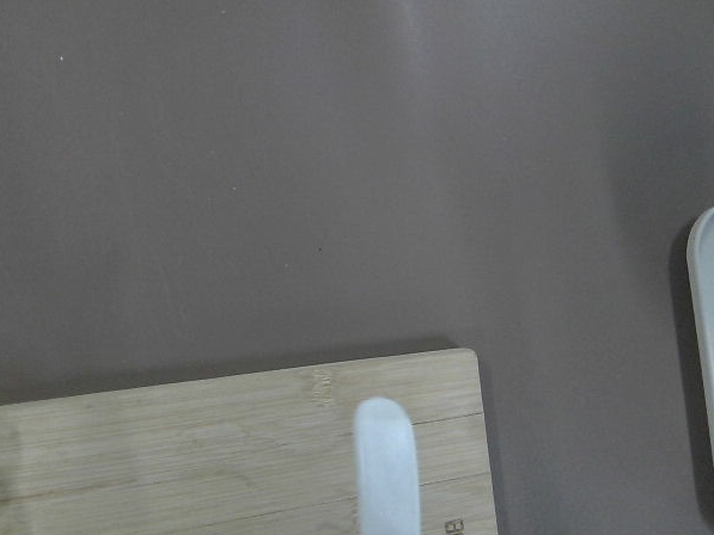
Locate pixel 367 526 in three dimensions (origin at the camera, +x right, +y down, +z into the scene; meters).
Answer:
(0.003, 0.068, 0.145)

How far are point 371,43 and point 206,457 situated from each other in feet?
0.76

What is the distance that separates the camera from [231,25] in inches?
11.46

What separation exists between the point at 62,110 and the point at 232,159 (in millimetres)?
82

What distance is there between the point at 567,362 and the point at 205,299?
207mm

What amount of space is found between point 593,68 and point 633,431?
0.22m

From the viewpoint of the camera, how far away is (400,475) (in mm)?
149

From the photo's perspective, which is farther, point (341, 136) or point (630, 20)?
point (630, 20)

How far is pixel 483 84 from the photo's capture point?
326 millimetres

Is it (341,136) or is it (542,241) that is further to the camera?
(542,241)

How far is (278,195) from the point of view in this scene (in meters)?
0.29

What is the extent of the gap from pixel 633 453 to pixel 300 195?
0.24 meters

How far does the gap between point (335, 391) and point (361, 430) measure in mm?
120

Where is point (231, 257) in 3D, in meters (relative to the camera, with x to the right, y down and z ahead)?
(-0.063, -0.005, 0.280)

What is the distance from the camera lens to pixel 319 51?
30.2 centimetres

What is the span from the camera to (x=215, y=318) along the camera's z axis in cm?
27.6

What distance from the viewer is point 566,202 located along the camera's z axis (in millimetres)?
333

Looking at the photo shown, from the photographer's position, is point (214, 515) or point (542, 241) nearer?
point (214, 515)

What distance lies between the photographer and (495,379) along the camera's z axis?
311 mm

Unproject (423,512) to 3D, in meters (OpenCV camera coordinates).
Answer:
(0.033, 0.123, 0.277)

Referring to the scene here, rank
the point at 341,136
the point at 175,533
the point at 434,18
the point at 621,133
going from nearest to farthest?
the point at 175,533
the point at 341,136
the point at 434,18
the point at 621,133

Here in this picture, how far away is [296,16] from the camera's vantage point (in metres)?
0.30

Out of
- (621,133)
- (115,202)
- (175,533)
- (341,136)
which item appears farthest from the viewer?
(621,133)
